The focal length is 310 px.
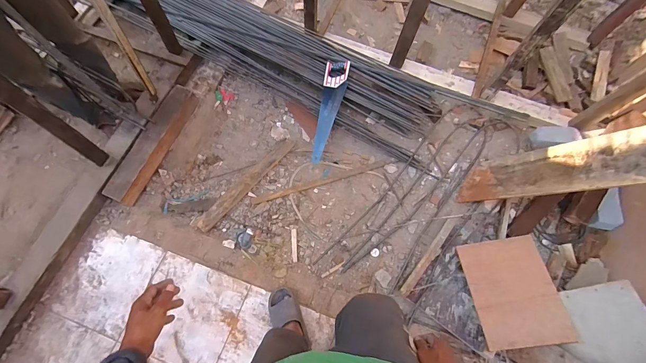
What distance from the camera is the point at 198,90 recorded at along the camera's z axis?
1.67 meters

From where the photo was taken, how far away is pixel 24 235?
1.45 metres

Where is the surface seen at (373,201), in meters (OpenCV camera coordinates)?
(0.246, 0.100, 1.542)

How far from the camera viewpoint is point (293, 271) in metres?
1.41

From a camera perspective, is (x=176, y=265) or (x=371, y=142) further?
(x=371, y=142)

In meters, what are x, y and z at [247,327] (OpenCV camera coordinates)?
(-0.315, 0.604, 1.299)

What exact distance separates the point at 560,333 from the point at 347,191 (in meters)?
1.00

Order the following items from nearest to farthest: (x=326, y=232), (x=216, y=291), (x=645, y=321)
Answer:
(x=645, y=321), (x=216, y=291), (x=326, y=232)

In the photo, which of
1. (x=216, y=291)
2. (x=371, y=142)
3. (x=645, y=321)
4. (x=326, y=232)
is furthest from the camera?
(x=371, y=142)

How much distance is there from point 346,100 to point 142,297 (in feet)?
4.46

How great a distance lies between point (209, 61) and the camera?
1717mm

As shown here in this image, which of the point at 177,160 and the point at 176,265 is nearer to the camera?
the point at 176,265

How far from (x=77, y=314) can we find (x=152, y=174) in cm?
65.3

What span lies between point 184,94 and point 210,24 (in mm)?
456

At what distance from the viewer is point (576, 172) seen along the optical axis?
114.9 cm

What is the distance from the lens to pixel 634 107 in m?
1.54

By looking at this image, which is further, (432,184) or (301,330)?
(432,184)

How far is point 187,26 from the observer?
1697mm

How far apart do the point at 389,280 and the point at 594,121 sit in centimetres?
134.1

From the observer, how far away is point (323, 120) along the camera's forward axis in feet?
5.19

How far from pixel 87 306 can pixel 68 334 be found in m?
0.12

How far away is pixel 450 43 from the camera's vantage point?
197.1cm

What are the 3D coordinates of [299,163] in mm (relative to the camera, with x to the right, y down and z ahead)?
(-122, -95, 1624)
